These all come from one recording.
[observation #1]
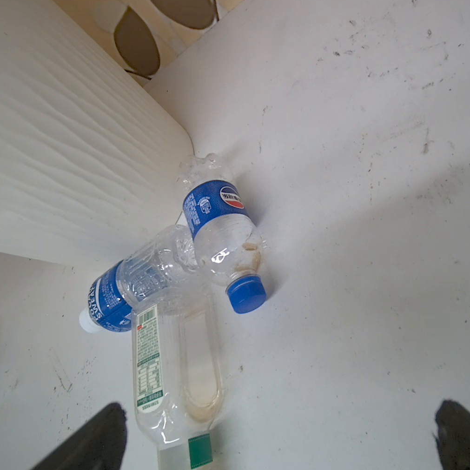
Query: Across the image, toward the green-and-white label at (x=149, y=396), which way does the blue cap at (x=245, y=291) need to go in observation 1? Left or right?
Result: Left
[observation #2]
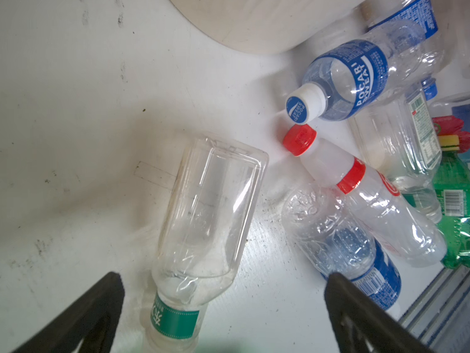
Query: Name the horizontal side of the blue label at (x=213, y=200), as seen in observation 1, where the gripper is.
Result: Right
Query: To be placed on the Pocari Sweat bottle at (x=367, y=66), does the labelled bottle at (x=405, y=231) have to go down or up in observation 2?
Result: Up
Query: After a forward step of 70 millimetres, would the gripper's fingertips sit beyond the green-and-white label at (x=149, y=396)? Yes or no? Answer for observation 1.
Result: No
